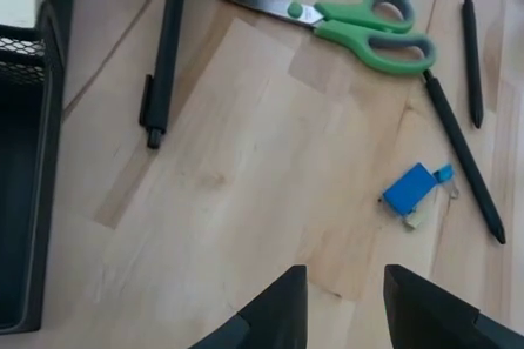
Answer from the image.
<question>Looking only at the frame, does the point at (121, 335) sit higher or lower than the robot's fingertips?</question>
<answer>Lower</answer>
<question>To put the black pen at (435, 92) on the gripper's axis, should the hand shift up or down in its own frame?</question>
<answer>Up</answer>
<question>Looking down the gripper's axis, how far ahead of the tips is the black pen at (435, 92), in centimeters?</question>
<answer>21.5 centimeters</answer>
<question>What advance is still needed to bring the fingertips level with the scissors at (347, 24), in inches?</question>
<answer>8.1 inches</answer>
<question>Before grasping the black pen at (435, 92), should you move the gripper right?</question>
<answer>Yes</answer>
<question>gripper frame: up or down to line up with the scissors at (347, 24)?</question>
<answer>Up</answer>
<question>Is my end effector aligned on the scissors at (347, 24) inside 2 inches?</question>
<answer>No</answer>
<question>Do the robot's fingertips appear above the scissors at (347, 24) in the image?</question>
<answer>No</answer>
